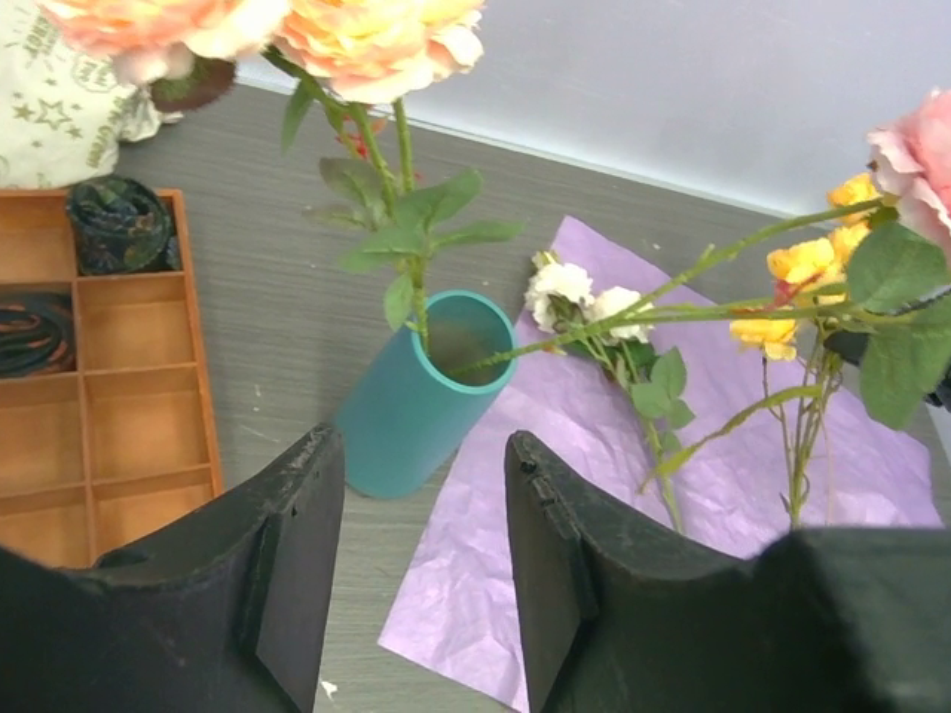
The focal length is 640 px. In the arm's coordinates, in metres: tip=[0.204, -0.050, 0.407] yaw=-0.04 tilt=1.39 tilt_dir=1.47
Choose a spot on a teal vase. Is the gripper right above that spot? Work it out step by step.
Teal vase: at (412, 409)
Spot straight below the gripper: (259, 629)
Error right in the image: about 0.064 m
Error up in the image: about 0.115 m
Image right, in the arm's axes = (cos(yaw), sin(yaw)) = (cos(-0.04), sin(-0.04)) = (0.999, -0.040)
Image up, in the arm's axes = (-sin(yaw), cos(yaw)) = (0.040, 0.999)
Move = error right * image right + error up * image up = 0.064 * (0.999, -0.040) + 0.115 * (0.040, 0.999) = (0.069, 0.112) m
Goal = tip + move = (0.204, -0.050) + (0.069, 0.112) = (0.273, 0.062) m
Length of the move = sqrt(0.069^2 + 0.112^2) = 0.132 m
Lined up (within 0.02 m)? 0.132 >= 0.02, so no
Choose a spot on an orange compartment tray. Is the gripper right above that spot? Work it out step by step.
Orange compartment tray: at (45, 464)
Spot straight below the gripper: (259, 629)
Error right in the image: about -0.171 m
Error up in the image: about 0.108 m
Image right, in the arm's axes = (cos(yaw), sin(yaw)) = (cos(-0.04), sin(-0.04)) = (0.999, -0.040)
Image up, in the arm's axes = (-sin(yaw), cos(yaw)) = (0.040, 0.999)
Move = error right * image right + error up * image up = -0.171 * (0.999, -0.040) + 0.108 * (0.040, 0.999) = (-0.167, 0.115) m
Goal = tip + move = (0.204, -0.050) + (-0.167, 0.115) = (0.037, 0.065) m
Length of the move = sqrt((-0.167)^2 + 0.115^2) = 0.203 m
Lined up (within 0.02 m)? 0.203 >= 0.02, so no
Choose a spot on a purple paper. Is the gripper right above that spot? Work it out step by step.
Purple paper: at (452, 627)
Spot straight below the gripper: (259, 629)
Error right in the image: about 0.153 m
Error up in the image: about 0.007 m
Image right, in the arm's axes = (cos(yaw), sin(yaw)) = (cos(-0.04), sin(-0.04)) = (0.999, -0.040)
Image up, in the arm's axes = (-sin(yaw), cos(yaw)) = (0.040, 0.999)
Move = error right * image right + error up * image up = 0.153 * (0.999, -0.040) + 0.007 * (0.040, 0.999) = (0.153, 0.001) m
Goal = tip + move = (0.204, -0.050) + (0.153, 0.001) = (0.357, -0.049) m
Length of the move = sqrt(0.153^2 + 0.001^2) = 0.153 m
Lined up (within 0.02 m)? 0.153 >= 0.02, so no
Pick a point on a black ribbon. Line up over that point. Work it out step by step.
Black ribbon: at (14, 340)
Spot straight below the gripper: (259, 629)
Error right in the image: about -0.198 m
Error up in the image: about 0.173 m
Image right, in the arm's axes = (cos(yaw), sin(yaw)) = (cos(-0.04), sin(-0.04)) = (0.999, -0.040)
Image up, in the arm's axes = (-sin(yaw), cos(yaw)) = (0.040, 0.999)
Move = error right * image right + error up * image up = -0.198 * (0.999, -0.040) + 0.173 * (0.040, 0.999) = (-0.191, 0.181) m
Goal = tip + move = (0.204, -0.050) + (-0.191, 0.181) = (0.013, 0.131) m
Length of the move = sqrt((-0.191)^2 + 0.181^2) = 0.263 m
Lined up before moving (within 0.02 m)? 0.263 >= 0.02, so no
